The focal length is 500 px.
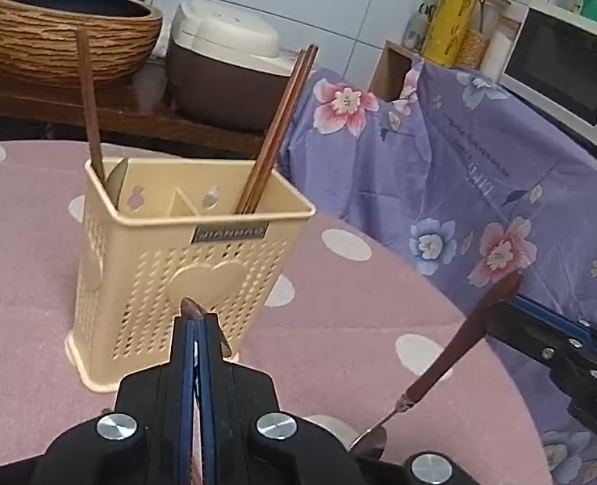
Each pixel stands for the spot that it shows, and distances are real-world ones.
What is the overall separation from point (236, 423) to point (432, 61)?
1310mm

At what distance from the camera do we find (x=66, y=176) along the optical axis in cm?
54.4

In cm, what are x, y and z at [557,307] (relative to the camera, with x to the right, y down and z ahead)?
(47.9, 12.3, 81.4)

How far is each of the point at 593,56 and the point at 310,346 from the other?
919 millimetres

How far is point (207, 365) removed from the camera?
10.5 cm

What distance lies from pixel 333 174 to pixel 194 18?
38.2cm

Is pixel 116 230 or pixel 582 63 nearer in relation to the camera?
pixel 116 230

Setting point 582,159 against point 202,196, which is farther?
point 582,159

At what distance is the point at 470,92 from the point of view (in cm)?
110.1

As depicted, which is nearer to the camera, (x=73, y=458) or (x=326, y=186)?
(x=73, y=458)

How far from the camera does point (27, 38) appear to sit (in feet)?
2.197

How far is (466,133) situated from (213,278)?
37.66 inches

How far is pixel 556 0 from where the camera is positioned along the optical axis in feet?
3.458

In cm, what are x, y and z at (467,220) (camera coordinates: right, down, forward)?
(37.7, -4.2, 105.5)

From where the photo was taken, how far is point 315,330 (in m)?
0.485

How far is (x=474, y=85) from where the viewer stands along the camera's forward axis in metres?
1.096

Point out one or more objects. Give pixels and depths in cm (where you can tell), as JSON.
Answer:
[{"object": "microwave", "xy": [590, 73], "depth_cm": 90.4}, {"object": "purple floral cloth", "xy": [517, 187], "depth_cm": 95.6}, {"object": "wood-handled spoon", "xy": [452, 349]}, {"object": "woven basin", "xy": [65, 34]}, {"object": "cream perforated caddy", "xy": [185, 259], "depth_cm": 28.9}, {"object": "rice cooker", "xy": [227, 64], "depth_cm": 76.5}]

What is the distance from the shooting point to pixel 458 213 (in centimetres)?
108.4
